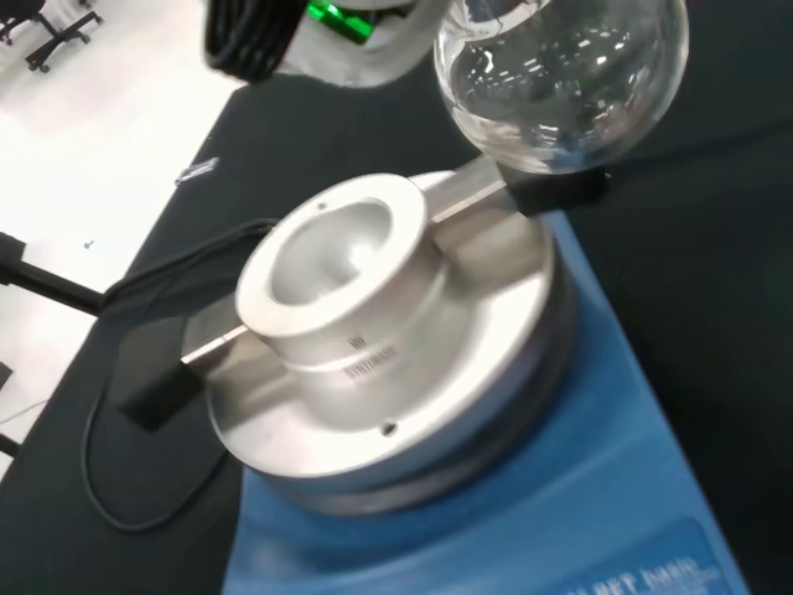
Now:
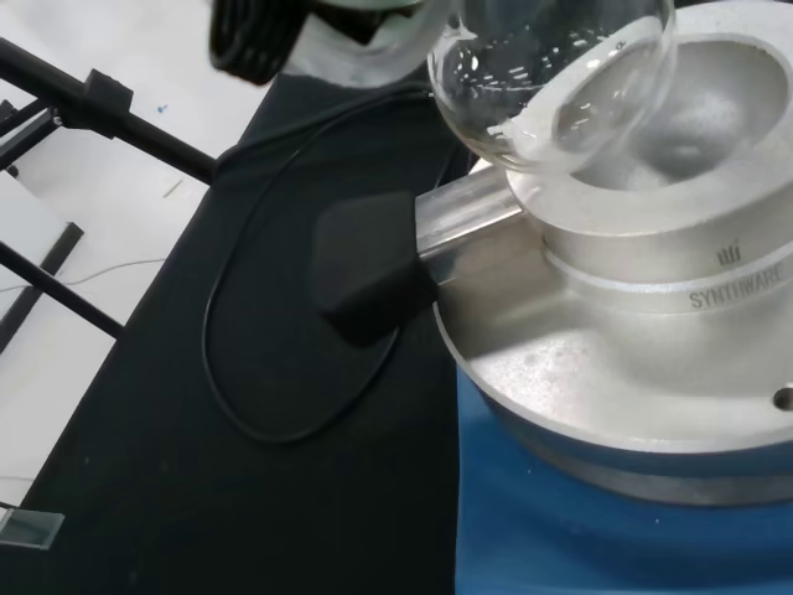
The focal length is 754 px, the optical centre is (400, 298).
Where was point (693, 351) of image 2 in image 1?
[351, 406]
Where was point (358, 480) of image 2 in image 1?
[200, 551]
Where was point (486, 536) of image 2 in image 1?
[248, 561]
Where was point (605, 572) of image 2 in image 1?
[314, 569]
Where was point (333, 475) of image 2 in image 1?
[182, 550]
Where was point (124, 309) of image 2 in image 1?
hidden
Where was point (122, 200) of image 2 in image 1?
[49, 335]
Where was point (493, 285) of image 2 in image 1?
[247, 377]
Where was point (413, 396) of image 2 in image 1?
hidden
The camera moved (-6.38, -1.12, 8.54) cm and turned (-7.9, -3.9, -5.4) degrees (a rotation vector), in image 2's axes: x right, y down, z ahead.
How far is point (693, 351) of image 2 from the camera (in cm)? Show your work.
Match in image 1: (351, 406)
Lens distortion: small
With the camera's turn undone = (351, 406) rotated by (7.9, 3.9, 5.4) degrees = (398, 299)
Shift in x = 398 − 693 = -295 px
Pixels from centre = 398 − 400 = -2 px
Depth = (focal length × move right − pixels from centre × move ahead) ÷ shift = (754 × (-6.38) − (-2) × 8.54) ÷ (-295) = (-4810.52 − (-17.08)) ÷ (-295) = -4793.44 ÷ (-295) = 16.2 cm
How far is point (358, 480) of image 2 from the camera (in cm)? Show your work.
Match in image 1: (200, 551)
Lens distortion: small
With the camera's turn undone = (200, 551) rotated by (7.9, 3.9, 5.4) degrees = (243, 420)
Shift in x = 243 − 358 = -115 px
Pixels from centre = 243 − 400 = -157 px
Depth = (focal length × move right − pixels from centre × move ahead) ÷ shift = (754 × (-6.38) − (-157) × 8.54) ÷ (-115) = (-4810.52 − (-1340.78)) ÷ (-115) = -3469.74 ÷ (-115) = 30.2 cm
